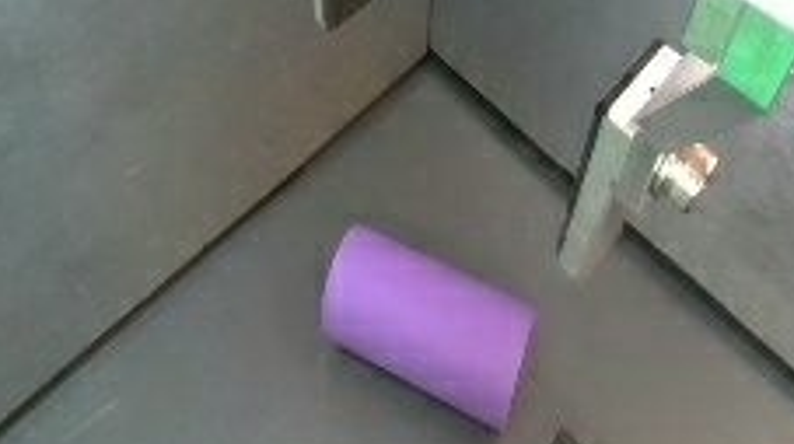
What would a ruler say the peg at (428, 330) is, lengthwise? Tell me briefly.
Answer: That's around 98 millimetres.
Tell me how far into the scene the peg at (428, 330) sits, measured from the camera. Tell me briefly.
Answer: Approximately 264 millimetres.
